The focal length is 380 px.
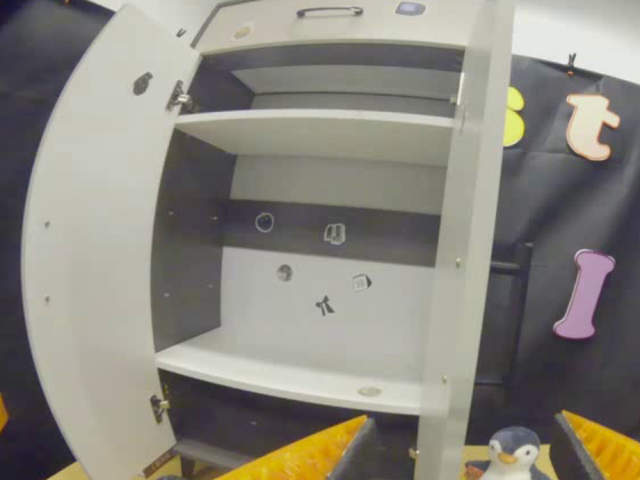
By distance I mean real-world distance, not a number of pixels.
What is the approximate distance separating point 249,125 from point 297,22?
217 mm

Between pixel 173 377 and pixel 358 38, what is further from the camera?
pixel 173 377

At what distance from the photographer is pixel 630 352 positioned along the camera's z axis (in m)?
0.763

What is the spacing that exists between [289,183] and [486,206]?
0.617m

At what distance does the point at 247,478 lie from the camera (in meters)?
0.092

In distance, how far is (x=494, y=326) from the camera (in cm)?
92.7

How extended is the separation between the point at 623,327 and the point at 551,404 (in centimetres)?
36.4

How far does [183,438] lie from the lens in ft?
2.076

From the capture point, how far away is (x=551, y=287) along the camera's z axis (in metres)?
0.885

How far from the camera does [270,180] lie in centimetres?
81.5

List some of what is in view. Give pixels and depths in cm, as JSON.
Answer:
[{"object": "penguin toy", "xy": [508, 471], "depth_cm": 52.2}]

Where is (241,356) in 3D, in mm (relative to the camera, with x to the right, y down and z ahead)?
(-165, 241, 669)

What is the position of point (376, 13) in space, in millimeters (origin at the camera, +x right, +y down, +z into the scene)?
(46, -428, 497)

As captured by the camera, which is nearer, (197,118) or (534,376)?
(197,118)

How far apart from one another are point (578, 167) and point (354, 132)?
0.786m

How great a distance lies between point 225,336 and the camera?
0.781m

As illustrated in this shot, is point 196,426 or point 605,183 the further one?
point 605,183

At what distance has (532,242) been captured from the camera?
3.015ft
